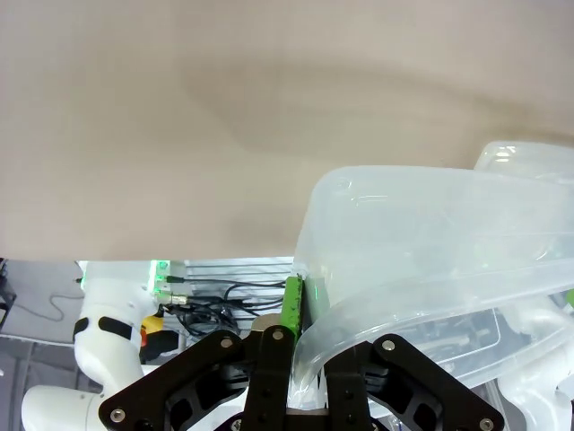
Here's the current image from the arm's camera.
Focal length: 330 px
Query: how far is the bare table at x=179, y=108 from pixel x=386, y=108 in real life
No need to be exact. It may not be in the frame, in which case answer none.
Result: Around 19 centimeters.
